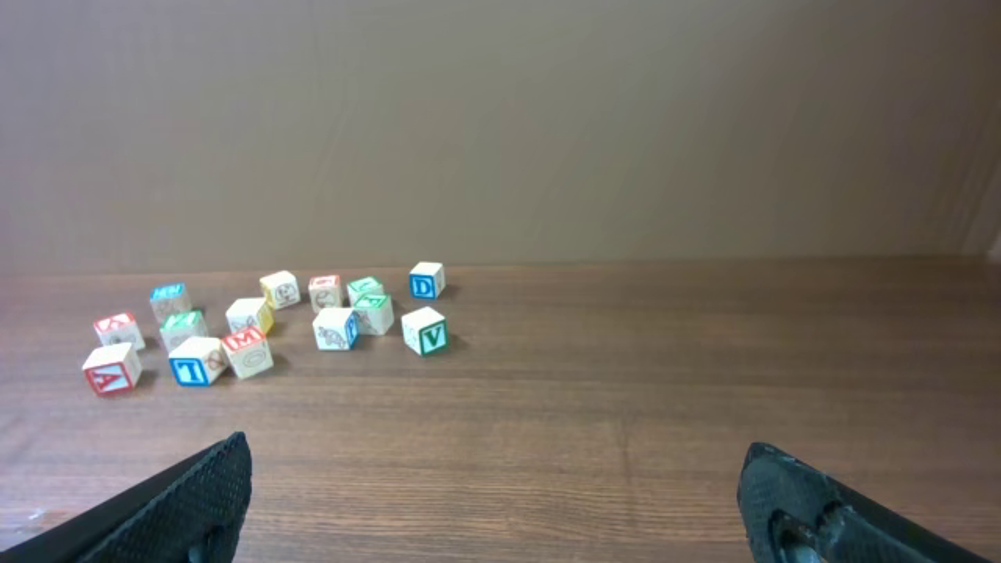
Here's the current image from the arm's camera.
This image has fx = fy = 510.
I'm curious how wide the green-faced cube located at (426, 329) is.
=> approximately 1.6 inches
